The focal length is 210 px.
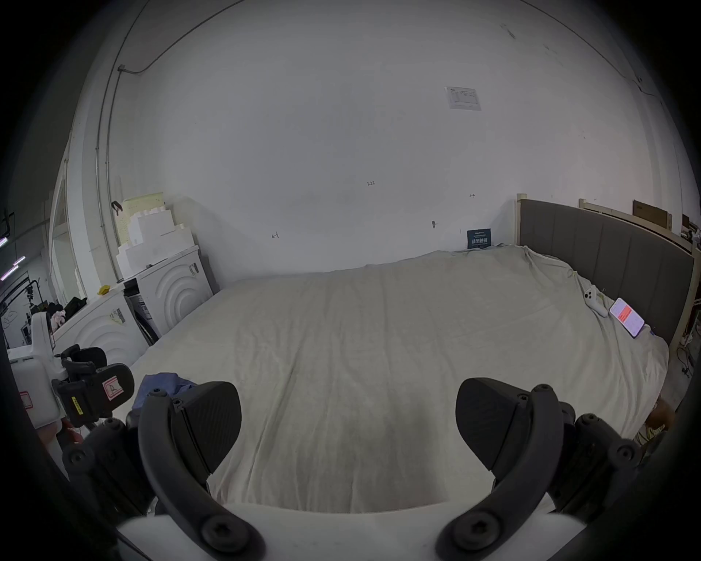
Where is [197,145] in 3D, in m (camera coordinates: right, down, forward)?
(-1.111, -0.983, 1.014)

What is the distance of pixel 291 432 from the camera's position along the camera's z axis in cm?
33.8

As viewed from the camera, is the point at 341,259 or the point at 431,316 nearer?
the point at 431,316

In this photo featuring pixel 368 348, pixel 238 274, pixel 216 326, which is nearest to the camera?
pixel 368 348

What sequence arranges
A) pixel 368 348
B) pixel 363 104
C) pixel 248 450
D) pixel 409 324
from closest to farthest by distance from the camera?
pixel 248 450 < pixel 368 348 < pixel 409 324 < pixel 363 104

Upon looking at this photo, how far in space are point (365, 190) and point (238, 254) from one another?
96.5 cm

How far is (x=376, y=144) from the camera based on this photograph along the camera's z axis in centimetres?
100.6

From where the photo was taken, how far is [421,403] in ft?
1.182

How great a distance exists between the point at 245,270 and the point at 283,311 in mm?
766

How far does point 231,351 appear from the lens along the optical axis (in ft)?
1.984

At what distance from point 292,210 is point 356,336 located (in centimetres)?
91.6

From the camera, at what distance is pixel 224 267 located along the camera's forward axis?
1384 mm

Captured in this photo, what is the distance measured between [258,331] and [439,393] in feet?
2.036

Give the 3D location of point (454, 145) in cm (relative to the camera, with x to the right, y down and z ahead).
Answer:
(60.7, -79.6, 95.5)

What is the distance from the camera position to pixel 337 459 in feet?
0.919

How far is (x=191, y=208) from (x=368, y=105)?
4.673ft

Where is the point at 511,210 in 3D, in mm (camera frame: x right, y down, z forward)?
(1054, -463, 1048)

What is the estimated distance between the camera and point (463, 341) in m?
0.489

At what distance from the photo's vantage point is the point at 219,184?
3.740 ft

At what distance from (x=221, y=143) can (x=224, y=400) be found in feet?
5.219

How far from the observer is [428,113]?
895 mm

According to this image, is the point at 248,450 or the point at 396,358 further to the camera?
the point at 396,358
